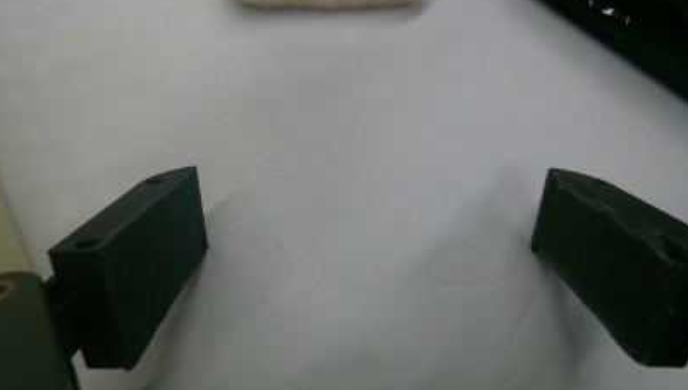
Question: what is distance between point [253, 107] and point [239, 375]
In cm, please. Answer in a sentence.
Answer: I get 7.7 cm.

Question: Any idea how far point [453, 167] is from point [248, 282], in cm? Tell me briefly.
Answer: Roughly 6.6 cm.

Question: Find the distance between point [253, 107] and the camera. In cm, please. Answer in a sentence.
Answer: I'd estimate 11.9 cm.

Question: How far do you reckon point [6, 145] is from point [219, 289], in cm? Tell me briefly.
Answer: Somewhere around 8.2 cm.

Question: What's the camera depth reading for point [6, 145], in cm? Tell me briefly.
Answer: Roughly 11.1 cm from the viewpoint.

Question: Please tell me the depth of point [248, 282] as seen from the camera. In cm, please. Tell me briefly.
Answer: Estimated at 9.5 cm.

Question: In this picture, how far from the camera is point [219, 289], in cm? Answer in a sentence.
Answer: The depth is 9.5 cm.

